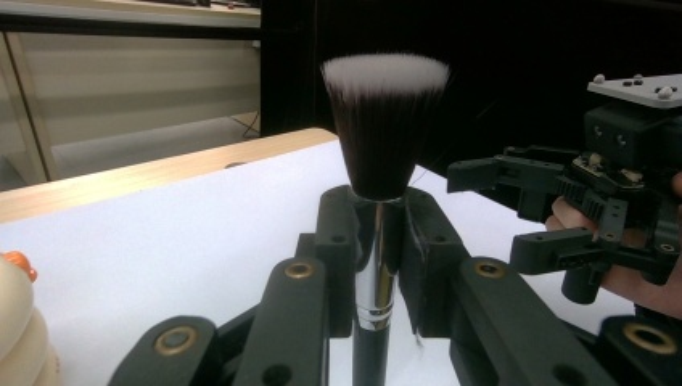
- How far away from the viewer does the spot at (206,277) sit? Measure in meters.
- 0.314 meters
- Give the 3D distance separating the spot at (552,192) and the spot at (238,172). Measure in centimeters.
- 37.9 centimeters
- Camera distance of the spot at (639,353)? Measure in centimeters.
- 5.1 centimeters
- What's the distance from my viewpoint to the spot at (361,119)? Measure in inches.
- 3.0 inches
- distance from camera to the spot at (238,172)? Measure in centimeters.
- 48.6 centimeters
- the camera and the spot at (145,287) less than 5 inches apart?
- no
